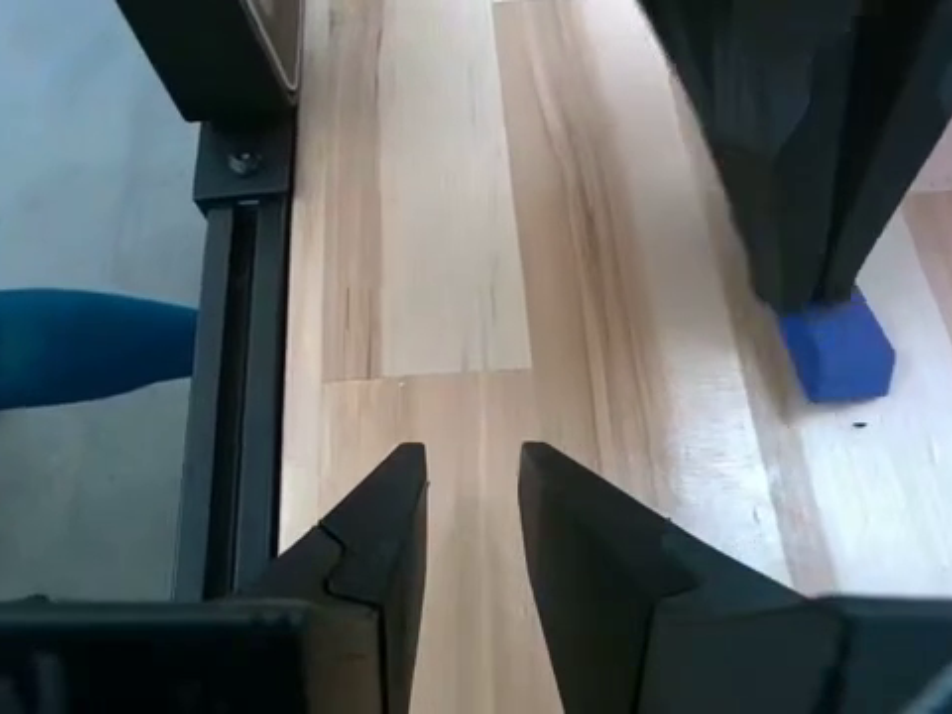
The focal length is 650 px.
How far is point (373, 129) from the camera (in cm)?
17.1
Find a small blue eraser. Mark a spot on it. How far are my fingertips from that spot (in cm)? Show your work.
Where the fingertips would meet: at (478, 470), depth ~ 10.9 cm
Small blue eraser: at (839, 350), depth ~ 12.6 cm
Ahead = object depth - fingertip depth = 12.6 - 10.9 = 1.7 cm
Right of the fingertips ~ 7.3 cm
Down from the fingertips ~ -2.1 cm
Total distance = sqrt(ahead**2 + right**2 + down**2) = sqrt(1.7**2 + 7.3**2 + (-2.1)**2) = 7.8 cm
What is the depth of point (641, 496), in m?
0.13
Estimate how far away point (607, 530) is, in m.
0.07
